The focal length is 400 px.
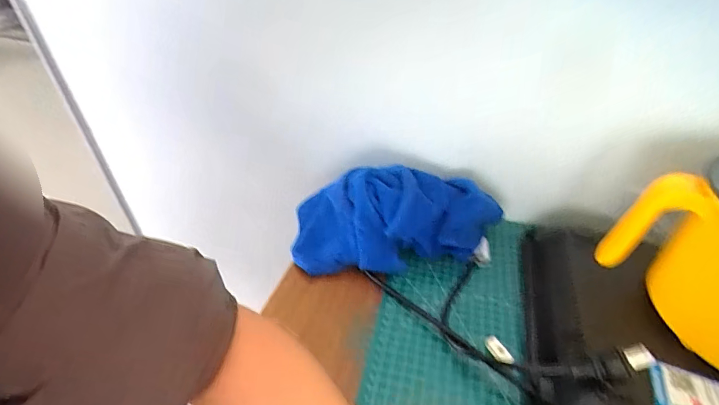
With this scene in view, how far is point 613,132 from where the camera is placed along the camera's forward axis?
432mm

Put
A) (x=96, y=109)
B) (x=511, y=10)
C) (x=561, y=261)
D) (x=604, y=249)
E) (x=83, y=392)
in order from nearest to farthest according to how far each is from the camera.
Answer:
(x=83, y=392) < (x=511, y=10) < (x=604, y=249) < (x=561, y=261) < (x=96, y=109)

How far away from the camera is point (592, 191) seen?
1.605ft

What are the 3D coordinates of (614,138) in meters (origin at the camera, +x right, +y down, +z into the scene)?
(0.282, -0.071, 0.436)

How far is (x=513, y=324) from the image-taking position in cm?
40.0

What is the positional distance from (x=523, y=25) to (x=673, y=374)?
297mm

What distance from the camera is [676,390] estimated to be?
29.9cm

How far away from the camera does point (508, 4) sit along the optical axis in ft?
0.91

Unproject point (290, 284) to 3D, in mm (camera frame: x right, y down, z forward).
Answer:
(-74, 89, 427)

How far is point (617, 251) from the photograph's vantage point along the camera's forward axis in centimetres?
35.8

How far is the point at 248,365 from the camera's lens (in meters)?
0.27

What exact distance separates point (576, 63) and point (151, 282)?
39.6 cm

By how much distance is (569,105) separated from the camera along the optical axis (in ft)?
1.35

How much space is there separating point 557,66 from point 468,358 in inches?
11.23

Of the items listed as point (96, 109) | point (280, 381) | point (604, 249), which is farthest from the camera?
point (96, 109)

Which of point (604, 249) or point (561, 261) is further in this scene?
point (561, 261)

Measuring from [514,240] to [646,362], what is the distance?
223 millimetres

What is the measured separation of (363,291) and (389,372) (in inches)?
3.69

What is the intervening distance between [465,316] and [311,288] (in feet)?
0.54

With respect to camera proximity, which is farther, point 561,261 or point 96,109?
point 96,109

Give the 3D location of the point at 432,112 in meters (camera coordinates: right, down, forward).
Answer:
(0.081, -0.099, 0.436)

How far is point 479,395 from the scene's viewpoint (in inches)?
13.41
